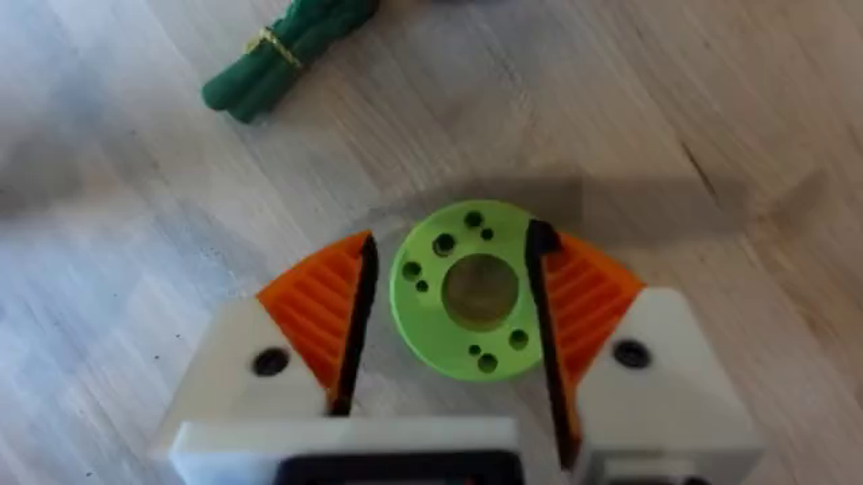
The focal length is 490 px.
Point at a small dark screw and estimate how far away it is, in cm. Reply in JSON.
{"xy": [634, 357], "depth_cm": 13.5}
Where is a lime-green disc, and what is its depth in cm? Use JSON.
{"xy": [460, 284], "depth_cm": 26.2}
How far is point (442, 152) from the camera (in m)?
0.27
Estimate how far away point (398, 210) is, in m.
0.27
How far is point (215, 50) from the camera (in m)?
0.27
